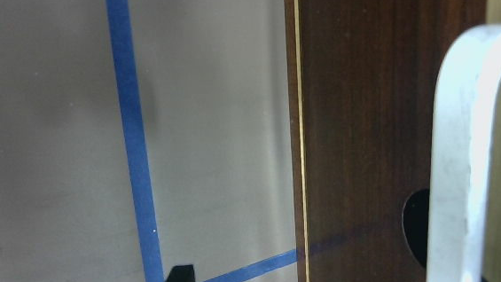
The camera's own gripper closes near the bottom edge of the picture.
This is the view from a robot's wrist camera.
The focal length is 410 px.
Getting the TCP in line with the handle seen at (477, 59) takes 3 centimetres right and 8 centimetres up.
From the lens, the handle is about 10 centimetres away.
